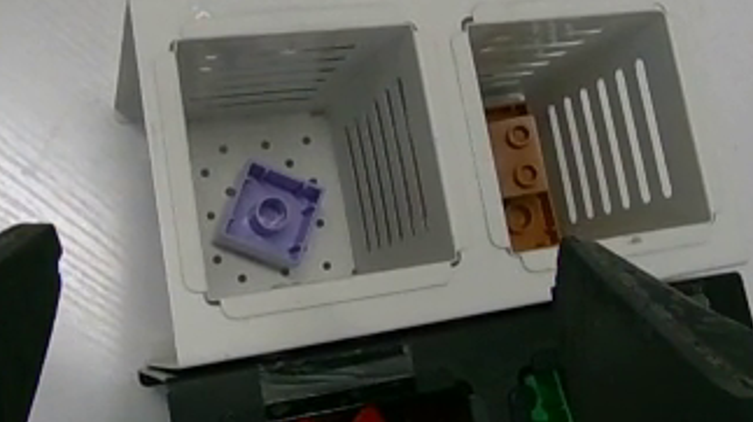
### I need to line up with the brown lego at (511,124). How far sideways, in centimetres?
Something like 7.4 cm to the right.

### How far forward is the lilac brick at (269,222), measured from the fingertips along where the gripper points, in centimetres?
About 12.3 cm.

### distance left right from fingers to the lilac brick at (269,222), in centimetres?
Approximately 2.2 cm to the left.

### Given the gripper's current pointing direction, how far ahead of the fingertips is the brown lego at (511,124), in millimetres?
Around 159 mm to go.

